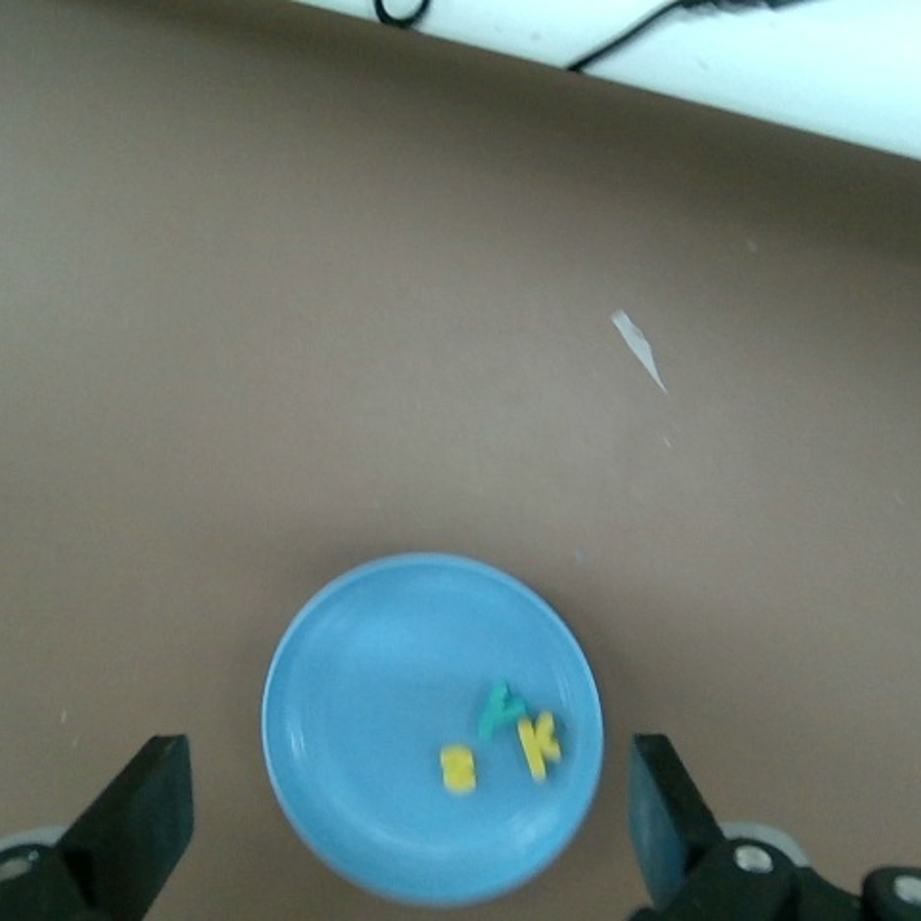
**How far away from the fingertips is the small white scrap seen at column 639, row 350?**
332 mm from the fingertips.

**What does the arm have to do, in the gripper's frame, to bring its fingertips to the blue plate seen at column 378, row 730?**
Move 38 mm left, 119 mm down and 272 mm forward.

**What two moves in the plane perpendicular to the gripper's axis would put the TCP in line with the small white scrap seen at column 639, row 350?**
Go 118 mm right and 108 mm up.

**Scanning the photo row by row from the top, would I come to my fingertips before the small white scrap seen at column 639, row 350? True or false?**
False.

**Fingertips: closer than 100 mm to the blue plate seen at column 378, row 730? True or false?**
False.

